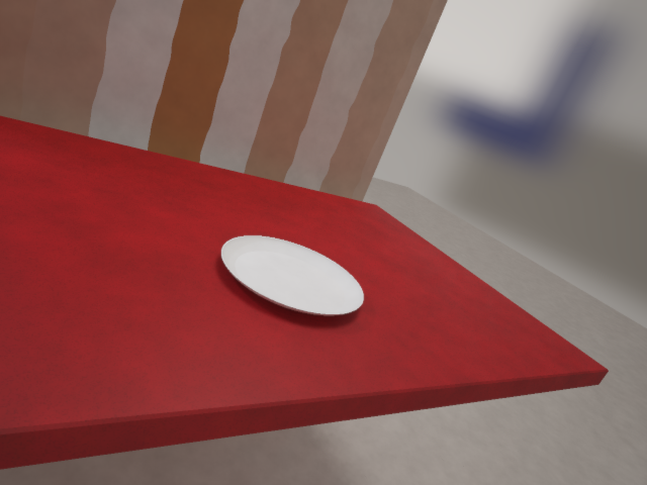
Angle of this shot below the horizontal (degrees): 19
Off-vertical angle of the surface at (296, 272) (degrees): 90
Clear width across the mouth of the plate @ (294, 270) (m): 0.17
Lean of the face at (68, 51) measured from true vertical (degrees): 0
